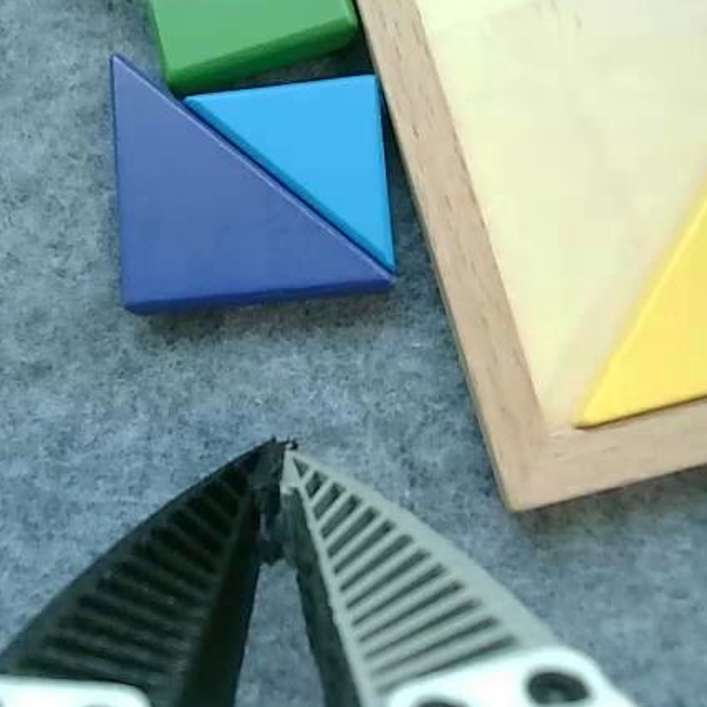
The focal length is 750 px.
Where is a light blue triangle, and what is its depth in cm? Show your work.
Location: (310, 138)
Endpoints: (287, 187), (375, 81)
Size in the image = √((375 − 287)² + (187 − 81)²) = 138 px
Real size ≈ 2.3 cm
Distance from the camera = focal length × real size ÷ size in the image = 750 × 2.3 ÷ 138 = 12.5 cm
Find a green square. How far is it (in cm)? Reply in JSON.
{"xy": [247, 7], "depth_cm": 13.0}
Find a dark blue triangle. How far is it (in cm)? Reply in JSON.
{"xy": [204, 230], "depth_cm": 12.7}
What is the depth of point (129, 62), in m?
0.13
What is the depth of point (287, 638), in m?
0.13
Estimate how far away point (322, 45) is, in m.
0.13
